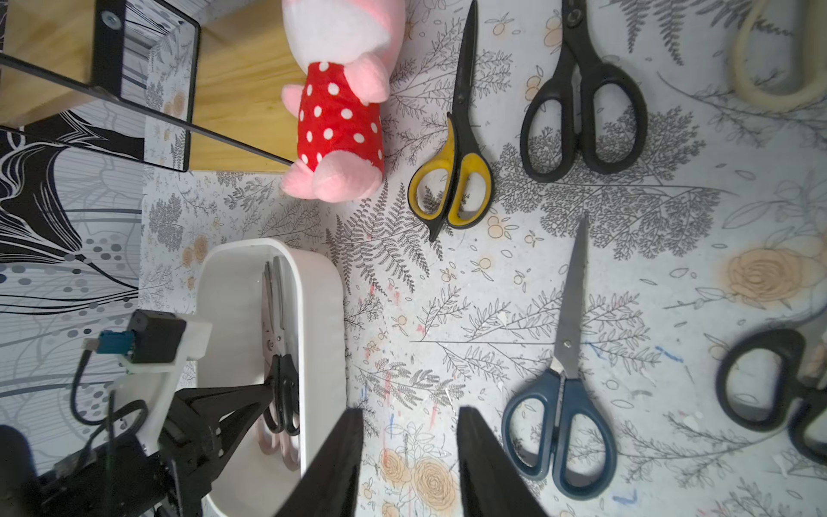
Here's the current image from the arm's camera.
In top-left-origin pixel coordinates, is the y of the blue scissors @ (544, 390) minus the y of the black-handled scissors @ (598, 74) positive or negative?
positive
If horizontal pixel positions are counted from the image's right edge, is the black-handled scissors @ (598, 74)'s value smaller or larger than the gripper's?
smaller
